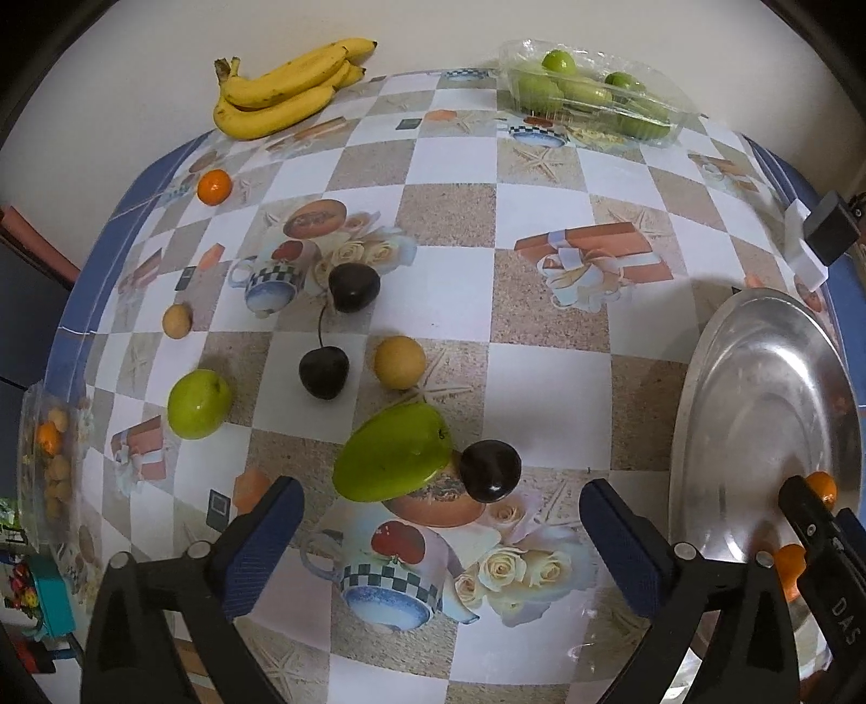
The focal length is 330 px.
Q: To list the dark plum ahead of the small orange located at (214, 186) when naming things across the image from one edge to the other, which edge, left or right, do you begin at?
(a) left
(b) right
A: (b) right
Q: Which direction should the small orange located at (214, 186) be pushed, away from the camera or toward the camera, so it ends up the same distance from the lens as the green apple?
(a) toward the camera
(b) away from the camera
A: (a) toward the camera
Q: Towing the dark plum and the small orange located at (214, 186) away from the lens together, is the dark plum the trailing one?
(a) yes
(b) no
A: (a) yes
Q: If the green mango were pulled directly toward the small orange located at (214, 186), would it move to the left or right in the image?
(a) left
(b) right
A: (a) left
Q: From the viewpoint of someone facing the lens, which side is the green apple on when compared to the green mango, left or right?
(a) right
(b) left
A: (a) right
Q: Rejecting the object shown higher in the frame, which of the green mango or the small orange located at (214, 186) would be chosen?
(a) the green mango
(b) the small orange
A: (a) the green mango
